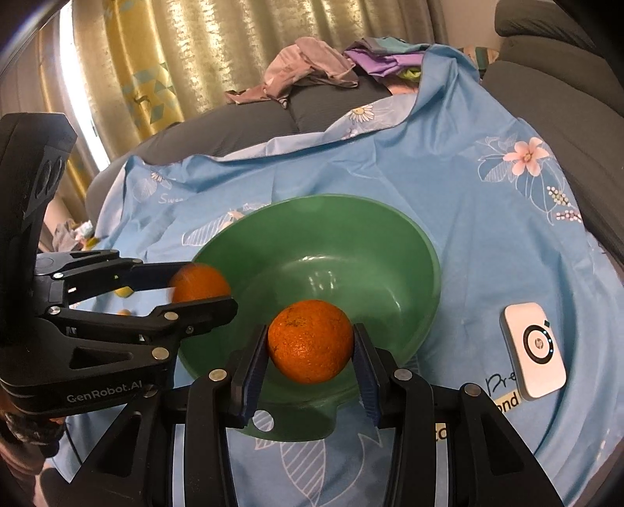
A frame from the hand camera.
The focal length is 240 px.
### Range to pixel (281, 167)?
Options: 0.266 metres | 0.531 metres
0.531 metres

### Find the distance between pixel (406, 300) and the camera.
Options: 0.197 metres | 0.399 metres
0.197 metres

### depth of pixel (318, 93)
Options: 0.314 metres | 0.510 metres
0.510 metres

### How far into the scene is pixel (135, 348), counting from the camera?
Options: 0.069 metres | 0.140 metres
0.069 metres

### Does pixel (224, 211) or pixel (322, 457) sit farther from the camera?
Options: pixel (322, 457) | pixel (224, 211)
pixel (224, 211)

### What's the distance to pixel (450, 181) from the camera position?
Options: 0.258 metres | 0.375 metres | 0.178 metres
0.375 metres

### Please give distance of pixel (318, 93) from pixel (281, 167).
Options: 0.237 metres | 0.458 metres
0.237 metres

